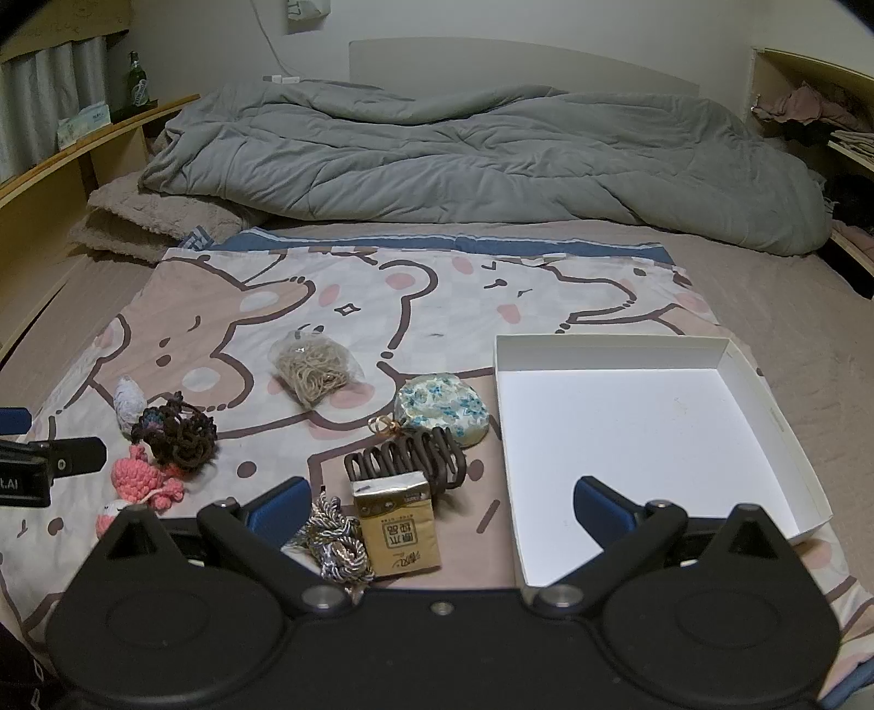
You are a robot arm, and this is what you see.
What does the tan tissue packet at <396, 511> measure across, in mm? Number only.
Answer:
52
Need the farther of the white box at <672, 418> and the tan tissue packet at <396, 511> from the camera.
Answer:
white box
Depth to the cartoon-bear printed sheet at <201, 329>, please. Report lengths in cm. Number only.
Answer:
52.2
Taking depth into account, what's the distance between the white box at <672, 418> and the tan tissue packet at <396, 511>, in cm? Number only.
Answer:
31.4
